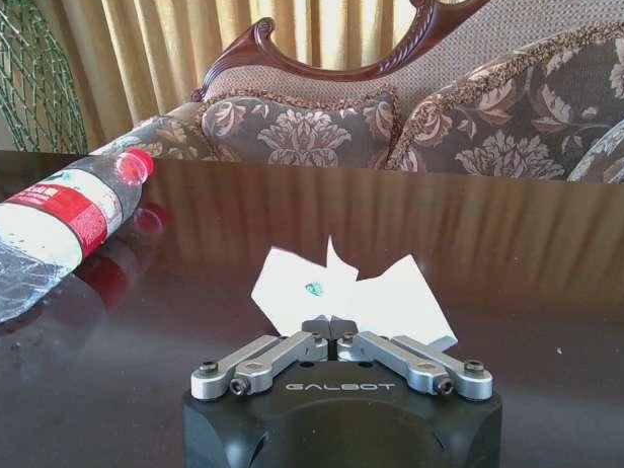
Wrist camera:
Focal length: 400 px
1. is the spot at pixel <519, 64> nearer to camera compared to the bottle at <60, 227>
Nope
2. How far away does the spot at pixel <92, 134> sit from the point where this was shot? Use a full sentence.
The camera is separated from the spot at pixel <92, 134> by 8.3 ft.
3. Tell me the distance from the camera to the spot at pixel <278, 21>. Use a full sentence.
Looking through the camera, the spot at pixel <278, 21> is about 6.4 ft away.
